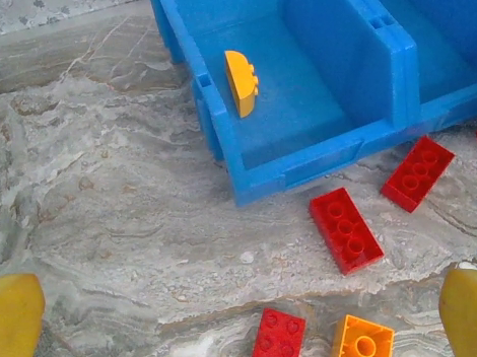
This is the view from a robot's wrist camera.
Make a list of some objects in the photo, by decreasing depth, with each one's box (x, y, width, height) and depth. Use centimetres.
- orange toy brick: [224, 51, 35, 67]; 38.4 cm
- red toy brick: [382, 137, 73, 76]; 34.8 cm
- red toy brick: [310, 188, 74, 87]; 31.7 cm

